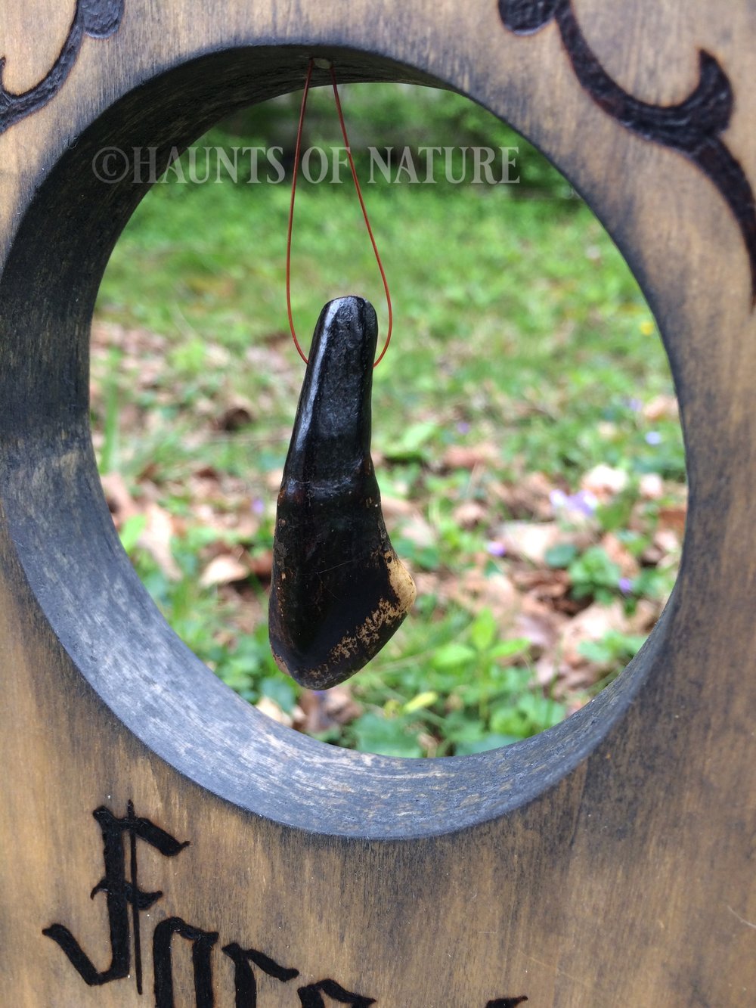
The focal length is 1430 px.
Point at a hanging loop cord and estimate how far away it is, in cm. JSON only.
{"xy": [362, 205], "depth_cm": 16.3}
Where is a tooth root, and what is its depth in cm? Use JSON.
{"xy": [335, 515], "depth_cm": 16.2}
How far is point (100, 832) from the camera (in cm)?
17.1
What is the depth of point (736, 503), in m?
0.14
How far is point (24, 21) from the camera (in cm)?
15.4
